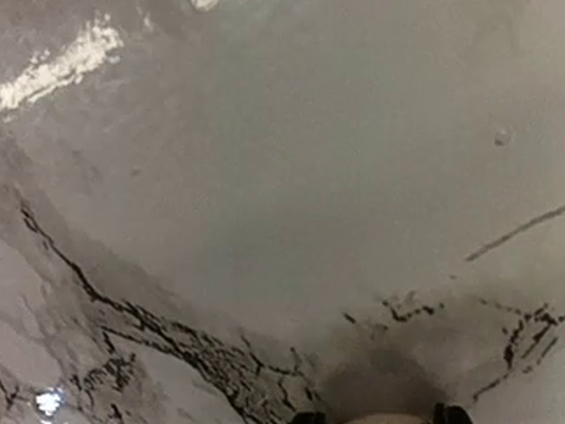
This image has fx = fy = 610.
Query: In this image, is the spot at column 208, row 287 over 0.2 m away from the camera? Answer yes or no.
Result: no
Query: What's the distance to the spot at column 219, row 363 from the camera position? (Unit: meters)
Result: approx. 0.099 m
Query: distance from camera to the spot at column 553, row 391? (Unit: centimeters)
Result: approx. 9.3 cm
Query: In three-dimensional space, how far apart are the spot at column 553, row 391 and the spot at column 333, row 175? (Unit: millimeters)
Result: approx. 55 mm
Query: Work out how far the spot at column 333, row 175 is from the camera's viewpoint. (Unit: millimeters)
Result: approx. 77 mm
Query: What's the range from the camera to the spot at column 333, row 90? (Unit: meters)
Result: approx. 0.071 m
